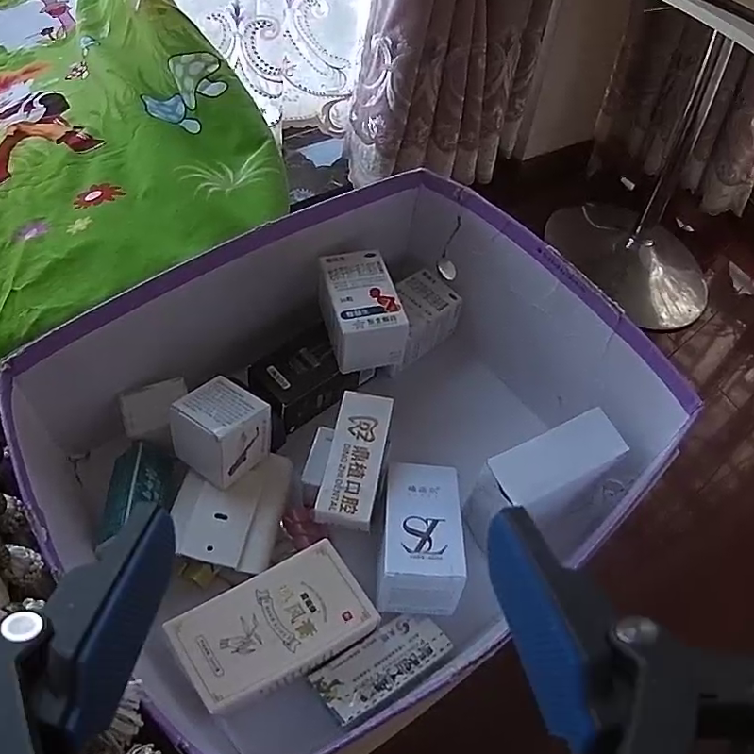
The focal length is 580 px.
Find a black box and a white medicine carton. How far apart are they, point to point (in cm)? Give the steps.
Black box: at (301, 372), depth ≈ 36.5 cm
White medicine carton: at (362, 310), depth ≈ 34.4 cm
Gap in the image plane ≈ 5.2 cm
Depth gap = 36.5 - 34.4 = 2.1 cm
Straight-line distance = √(gap in the image plane² + depth gap²) = √(5.2² + 2.1²) = 5.6 cm
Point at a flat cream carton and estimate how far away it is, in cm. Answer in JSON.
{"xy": [273, 627], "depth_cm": 25.7}
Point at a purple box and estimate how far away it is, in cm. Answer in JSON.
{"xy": [214, 283], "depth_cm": 33.5}
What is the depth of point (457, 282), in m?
0.414
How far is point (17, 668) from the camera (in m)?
0.062
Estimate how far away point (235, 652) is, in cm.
24.8
